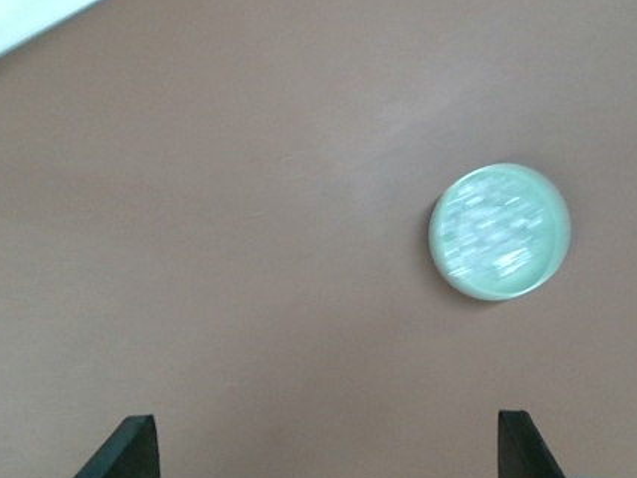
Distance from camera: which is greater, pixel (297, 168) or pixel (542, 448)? pixel (297, 168)
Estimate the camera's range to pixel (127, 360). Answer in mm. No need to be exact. 645mm
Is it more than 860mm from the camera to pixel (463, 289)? no
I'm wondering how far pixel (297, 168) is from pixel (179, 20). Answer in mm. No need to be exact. 207mm
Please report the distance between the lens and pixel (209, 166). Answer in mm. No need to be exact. 637mm
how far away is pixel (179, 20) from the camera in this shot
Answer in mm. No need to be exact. 635mm
